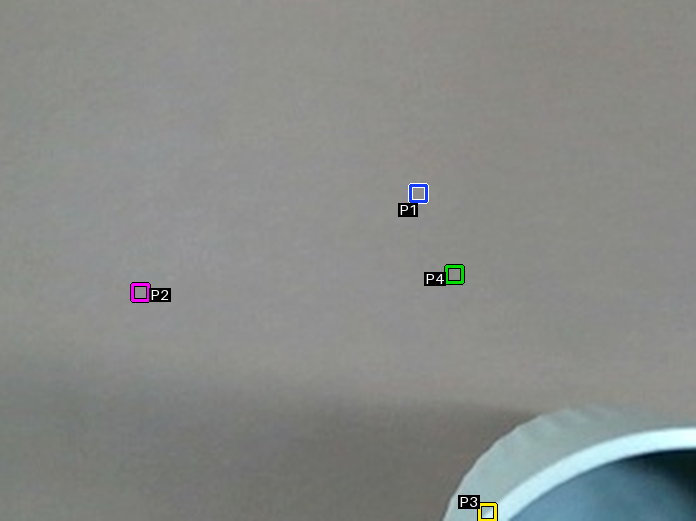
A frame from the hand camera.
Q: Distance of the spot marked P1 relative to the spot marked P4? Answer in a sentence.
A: Between the spot marked P4 and the spot marked P1, the distance is 27 millimeters.
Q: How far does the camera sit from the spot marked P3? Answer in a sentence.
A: The spot marked P3 is at a depth of 135 millimeters.
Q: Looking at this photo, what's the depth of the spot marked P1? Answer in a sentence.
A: Looking through the camera, the spot marked P1 is about 297 millimeters away.
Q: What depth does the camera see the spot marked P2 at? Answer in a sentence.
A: The camera sees the spot marked P2 at a depth of 320 millimeters.
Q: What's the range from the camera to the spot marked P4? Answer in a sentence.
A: The scene depth at the spot marked P4 is 292 millimeters.
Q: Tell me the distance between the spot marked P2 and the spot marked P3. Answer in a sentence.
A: The straight-line distance between the spot marked P2 and the spot marked P3 is 205 millimeters.
